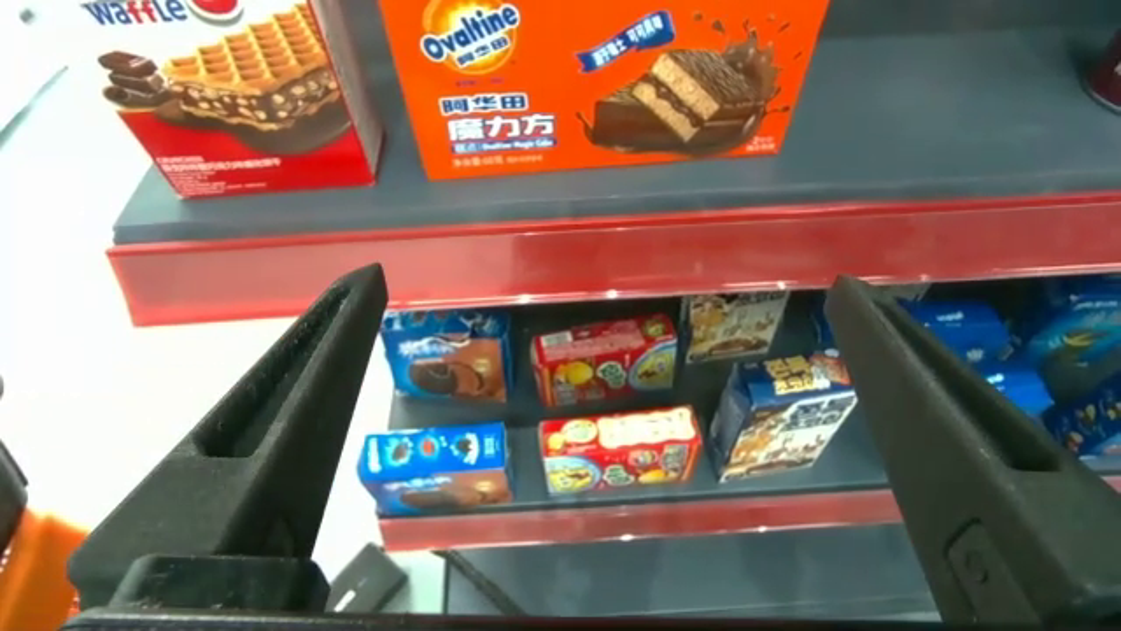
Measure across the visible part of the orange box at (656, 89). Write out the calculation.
Real size ≈ 17.1 cm
Endpoints: (403, 89), (799, 89)
Size in pixels = 799 - 403 = 396 px
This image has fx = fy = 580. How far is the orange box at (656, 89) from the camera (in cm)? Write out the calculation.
Depth = focal length · real size / size in pixels = 580 · 17.1 / 396 = 25.0 cm
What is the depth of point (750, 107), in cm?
25.8
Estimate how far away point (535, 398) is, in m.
0.646
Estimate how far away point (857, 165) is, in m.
0.270
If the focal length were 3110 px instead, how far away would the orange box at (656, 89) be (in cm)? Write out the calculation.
Depth = focal length · real size / size in pixels = 3110 · 17.1 / 396 = 134.3 cm
